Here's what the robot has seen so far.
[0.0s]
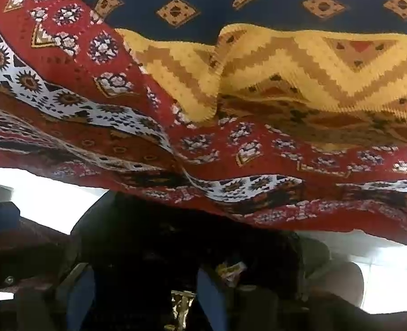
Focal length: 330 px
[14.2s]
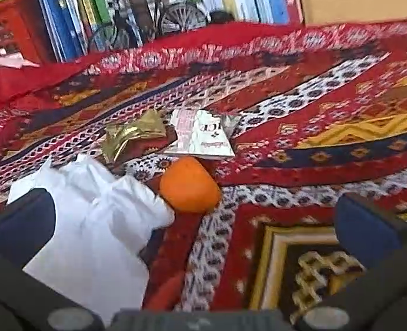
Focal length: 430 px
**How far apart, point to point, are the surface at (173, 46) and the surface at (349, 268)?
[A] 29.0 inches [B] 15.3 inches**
[B]

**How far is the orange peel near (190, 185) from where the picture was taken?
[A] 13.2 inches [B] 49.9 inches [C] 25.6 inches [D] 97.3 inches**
[A]

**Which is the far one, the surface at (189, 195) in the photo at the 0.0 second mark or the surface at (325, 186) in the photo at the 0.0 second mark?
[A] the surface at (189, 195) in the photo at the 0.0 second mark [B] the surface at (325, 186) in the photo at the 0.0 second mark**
[A]

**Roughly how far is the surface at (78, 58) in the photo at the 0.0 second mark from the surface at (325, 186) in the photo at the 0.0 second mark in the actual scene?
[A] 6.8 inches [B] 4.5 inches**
[A]

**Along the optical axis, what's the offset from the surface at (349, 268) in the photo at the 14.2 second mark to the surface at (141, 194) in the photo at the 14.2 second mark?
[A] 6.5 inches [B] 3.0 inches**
[B]

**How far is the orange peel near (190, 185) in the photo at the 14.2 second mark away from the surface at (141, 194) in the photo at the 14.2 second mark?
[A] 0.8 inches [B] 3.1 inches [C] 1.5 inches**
[C]

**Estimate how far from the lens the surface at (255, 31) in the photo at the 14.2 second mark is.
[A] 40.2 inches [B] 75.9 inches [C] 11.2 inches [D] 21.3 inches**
[D]

